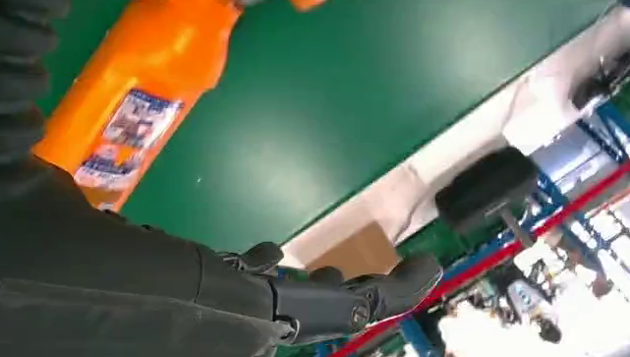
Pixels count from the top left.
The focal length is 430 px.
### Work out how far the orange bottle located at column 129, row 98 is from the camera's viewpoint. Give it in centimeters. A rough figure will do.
Around 30 cm.

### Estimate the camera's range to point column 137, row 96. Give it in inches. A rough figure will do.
Around 12 in.

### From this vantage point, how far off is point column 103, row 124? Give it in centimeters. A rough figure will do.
Around 30 cm.

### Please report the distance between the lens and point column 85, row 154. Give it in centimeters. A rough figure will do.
Around 31 cm.

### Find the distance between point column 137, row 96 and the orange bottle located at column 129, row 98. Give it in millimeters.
Around 5 mm.

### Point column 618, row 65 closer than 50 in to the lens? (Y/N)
Y.

